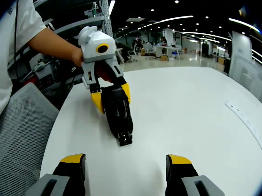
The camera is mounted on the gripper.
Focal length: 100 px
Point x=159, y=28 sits 469.7 cm from the camera.
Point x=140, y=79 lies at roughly 42.5 cm from the camera.
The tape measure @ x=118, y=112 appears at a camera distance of 16.8 cm.
